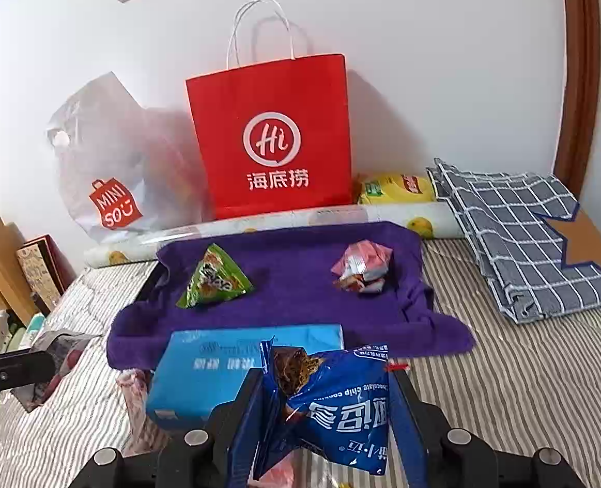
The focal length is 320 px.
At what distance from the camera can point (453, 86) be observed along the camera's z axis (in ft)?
1.552

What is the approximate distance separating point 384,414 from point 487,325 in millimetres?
270

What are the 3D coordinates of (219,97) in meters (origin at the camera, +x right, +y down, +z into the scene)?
(-0.118, -0.215, 0.420)

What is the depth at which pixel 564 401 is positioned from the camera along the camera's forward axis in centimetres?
19.4

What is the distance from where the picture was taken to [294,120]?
0.432m

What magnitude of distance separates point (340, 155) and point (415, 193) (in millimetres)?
152

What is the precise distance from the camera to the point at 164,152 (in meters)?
0.489

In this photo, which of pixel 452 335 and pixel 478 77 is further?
pixel 478 77

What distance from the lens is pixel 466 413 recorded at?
0.214 meters

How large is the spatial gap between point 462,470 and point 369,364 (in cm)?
5.7

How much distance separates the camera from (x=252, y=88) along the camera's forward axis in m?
0.411

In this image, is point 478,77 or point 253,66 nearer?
point 253,66

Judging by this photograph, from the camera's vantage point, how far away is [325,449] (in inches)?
3.66

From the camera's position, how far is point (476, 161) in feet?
1.786

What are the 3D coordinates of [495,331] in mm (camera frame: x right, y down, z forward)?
(210, 88, 288)

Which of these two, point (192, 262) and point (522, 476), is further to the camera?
point (192, 262)

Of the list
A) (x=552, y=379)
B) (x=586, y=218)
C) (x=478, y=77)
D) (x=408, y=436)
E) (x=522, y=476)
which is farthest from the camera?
(x=478, y=77)

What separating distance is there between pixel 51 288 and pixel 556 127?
1299 millimetres

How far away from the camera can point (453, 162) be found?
55.3cm

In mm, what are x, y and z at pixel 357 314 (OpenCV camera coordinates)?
(61, 76, 333)

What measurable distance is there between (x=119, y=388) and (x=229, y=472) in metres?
0.304

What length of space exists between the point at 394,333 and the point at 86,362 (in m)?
0.370

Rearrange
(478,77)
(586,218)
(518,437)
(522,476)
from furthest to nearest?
(478,77) > (586,218) > (518,437) > (522,476)
